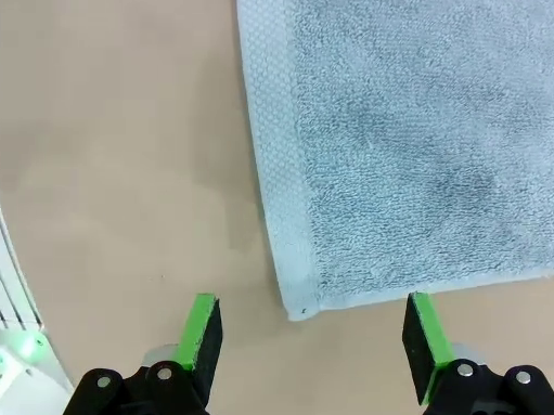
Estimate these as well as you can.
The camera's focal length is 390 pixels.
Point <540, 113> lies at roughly 14.5 centimeters from the camera.
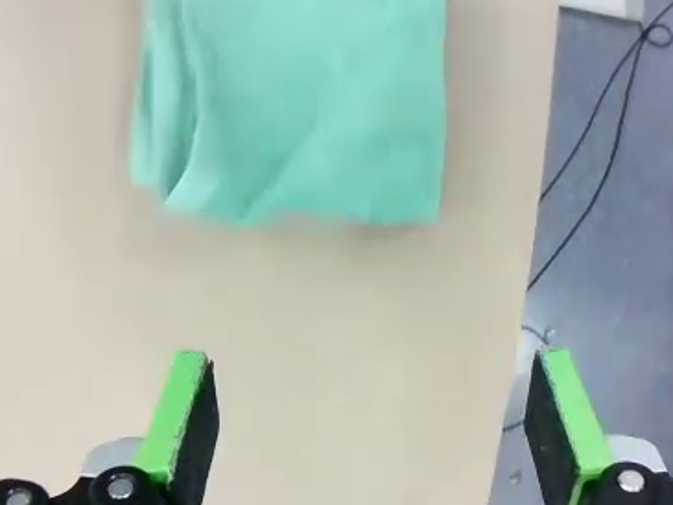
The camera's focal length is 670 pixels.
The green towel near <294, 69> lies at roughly 35.8 centimeters from the camera.
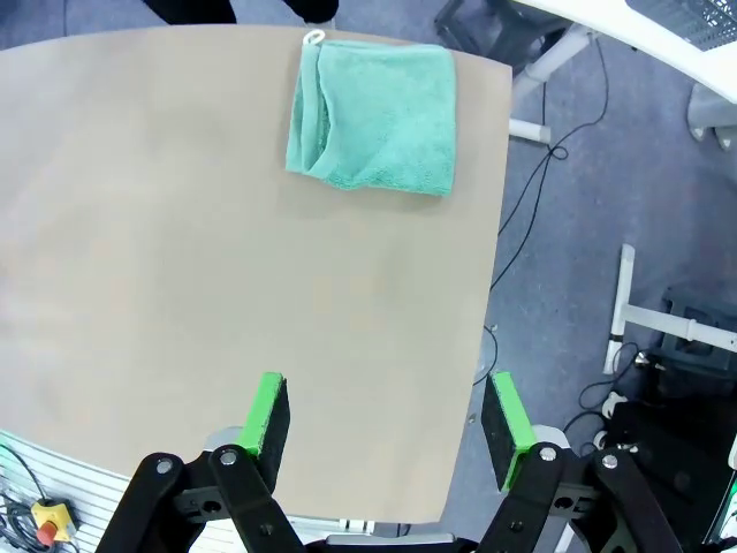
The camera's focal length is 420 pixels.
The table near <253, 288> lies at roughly 45.5 centimeters from the camera.
